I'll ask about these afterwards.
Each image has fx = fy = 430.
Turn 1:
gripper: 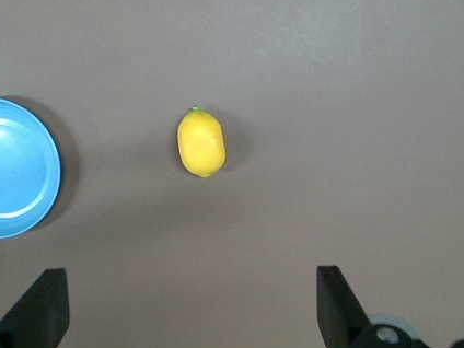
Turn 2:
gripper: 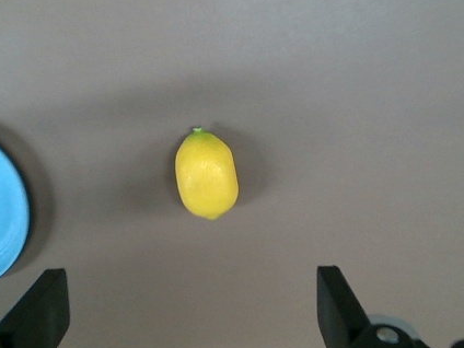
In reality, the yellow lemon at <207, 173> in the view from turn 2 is 5.7 cm wide.
